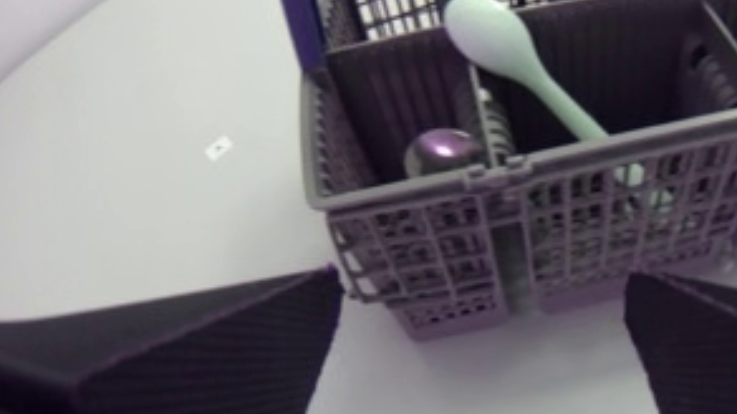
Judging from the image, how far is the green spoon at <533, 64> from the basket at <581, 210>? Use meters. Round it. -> Approx. 0.06 m
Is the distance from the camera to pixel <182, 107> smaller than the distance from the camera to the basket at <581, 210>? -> No
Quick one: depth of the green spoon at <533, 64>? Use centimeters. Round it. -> Approx. 20 cm
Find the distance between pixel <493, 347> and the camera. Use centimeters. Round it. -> Approx. 25 cm
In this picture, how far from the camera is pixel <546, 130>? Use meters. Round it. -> Approx. 0.23 m
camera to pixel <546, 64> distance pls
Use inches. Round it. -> Approx. 9 in
